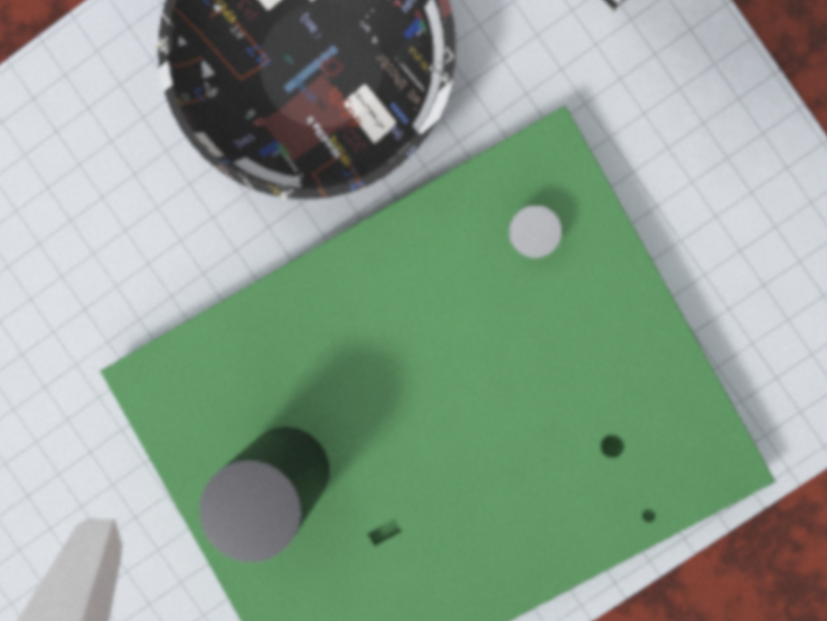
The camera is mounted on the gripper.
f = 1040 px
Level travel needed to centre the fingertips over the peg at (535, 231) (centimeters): 4.2
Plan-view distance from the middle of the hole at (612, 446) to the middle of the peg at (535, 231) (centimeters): 6.9
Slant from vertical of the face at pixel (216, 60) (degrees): 47
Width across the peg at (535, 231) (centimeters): 1.5
